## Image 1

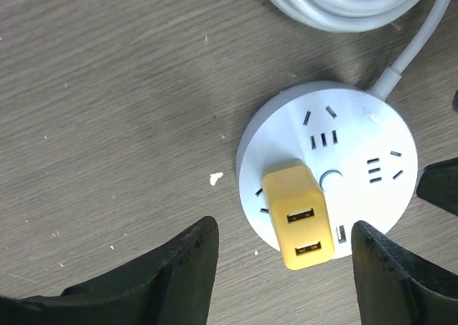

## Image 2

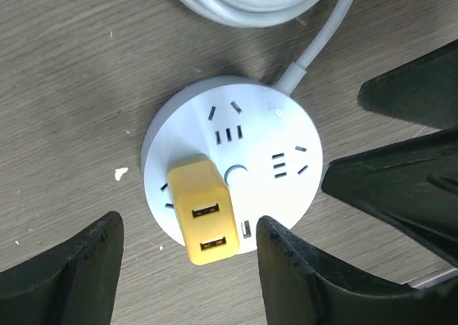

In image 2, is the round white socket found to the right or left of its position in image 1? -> left
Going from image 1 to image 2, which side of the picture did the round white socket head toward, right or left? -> left
